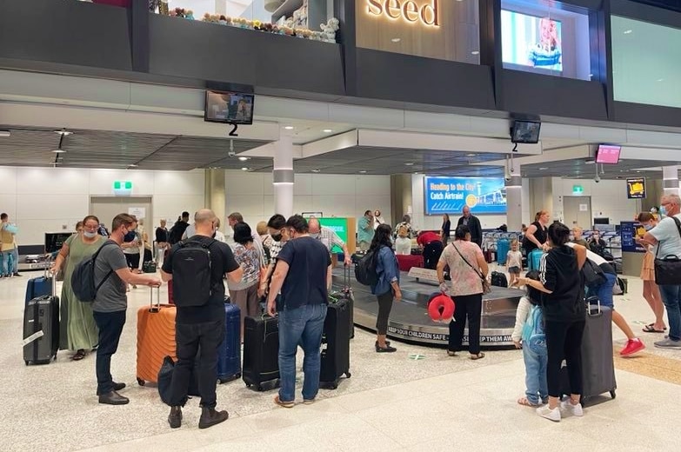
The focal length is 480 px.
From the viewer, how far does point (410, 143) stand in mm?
10023

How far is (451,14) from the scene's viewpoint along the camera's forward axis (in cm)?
975

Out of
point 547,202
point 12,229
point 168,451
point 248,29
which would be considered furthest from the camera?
point 547,202

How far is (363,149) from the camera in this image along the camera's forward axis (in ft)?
34.4

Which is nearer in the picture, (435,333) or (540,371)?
(540,371)

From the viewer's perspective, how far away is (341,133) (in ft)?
34.0

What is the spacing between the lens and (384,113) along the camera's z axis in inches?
361

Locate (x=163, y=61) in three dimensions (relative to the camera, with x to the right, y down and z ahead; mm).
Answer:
(-2466, -2302, 6648)

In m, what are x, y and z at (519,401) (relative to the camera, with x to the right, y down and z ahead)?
(1.50, 1.47, 3.99)

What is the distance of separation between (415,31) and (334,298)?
6.37 meters

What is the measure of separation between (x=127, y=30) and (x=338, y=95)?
326 cm

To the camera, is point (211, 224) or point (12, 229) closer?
point (211, 224)

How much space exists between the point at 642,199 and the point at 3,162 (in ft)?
103

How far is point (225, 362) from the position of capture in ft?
15.4

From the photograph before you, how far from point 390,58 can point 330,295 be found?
5.01m

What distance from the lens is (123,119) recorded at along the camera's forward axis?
746 cm

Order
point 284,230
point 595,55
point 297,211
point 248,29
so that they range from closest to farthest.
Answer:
point 284,230, point 248,29, point 595,55, point 297,211

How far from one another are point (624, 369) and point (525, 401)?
5.41 ft

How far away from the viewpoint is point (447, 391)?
14.2 ft

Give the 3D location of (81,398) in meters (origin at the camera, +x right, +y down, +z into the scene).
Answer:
(-2.33, 1.55, 4.28)

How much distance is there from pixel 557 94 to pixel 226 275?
8.75 m

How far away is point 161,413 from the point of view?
12.9ft

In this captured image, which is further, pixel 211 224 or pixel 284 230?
pixel 284 230
